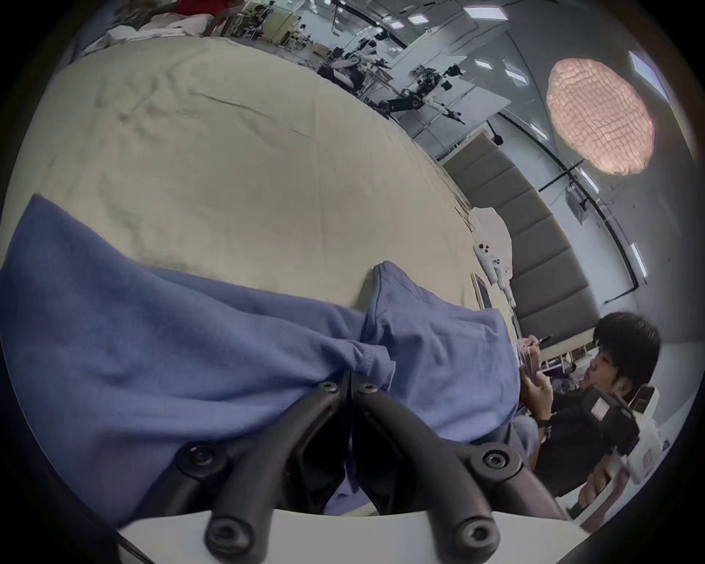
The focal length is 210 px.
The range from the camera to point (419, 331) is 13.6 centimeters.
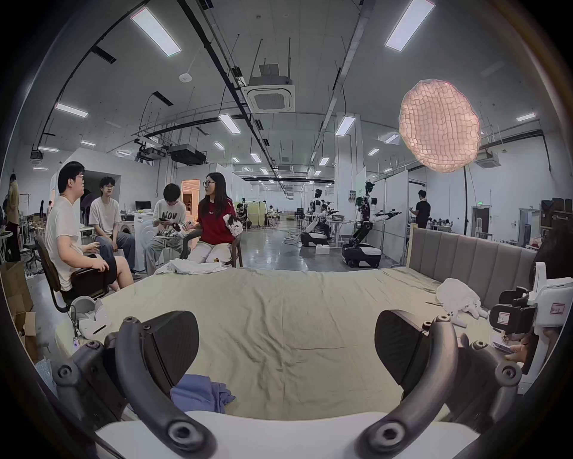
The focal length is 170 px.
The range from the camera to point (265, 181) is 797.7 centimeters.
